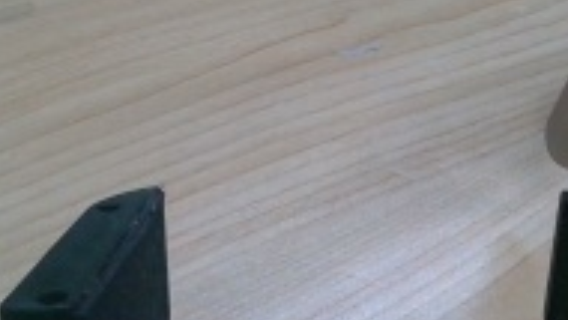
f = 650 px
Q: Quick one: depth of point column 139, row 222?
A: The camera is 9.0 cm from point column 139, row 222.
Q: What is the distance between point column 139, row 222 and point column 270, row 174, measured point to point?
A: They're about 9.7 cm apart.
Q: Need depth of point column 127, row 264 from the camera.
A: About 8.1 cm.
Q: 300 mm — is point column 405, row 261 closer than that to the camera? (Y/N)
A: Y
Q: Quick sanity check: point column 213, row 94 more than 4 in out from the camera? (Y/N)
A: Y
